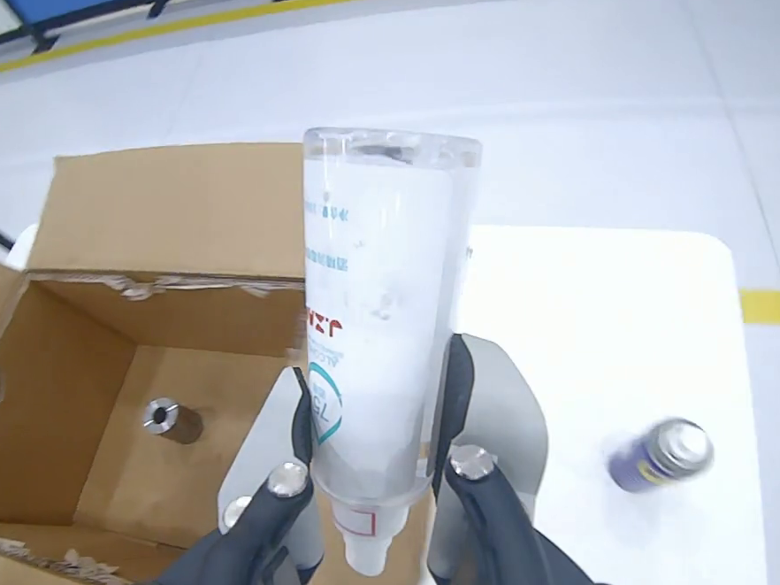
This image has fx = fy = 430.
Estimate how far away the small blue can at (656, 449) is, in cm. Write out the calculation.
Actual size ≈ 3.7 cm
Endpoints: (648, 430), (671, 481)
Size in the image = √((671 − 648)² + (481 − 430)²) = 56 px
Distance from the camera = focal length × actual size / size in the image = 430 × 3.7 / 56 = 28.4 cm
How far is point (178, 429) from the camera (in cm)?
42.3
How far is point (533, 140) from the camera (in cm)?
138.1
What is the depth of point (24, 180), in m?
1.707
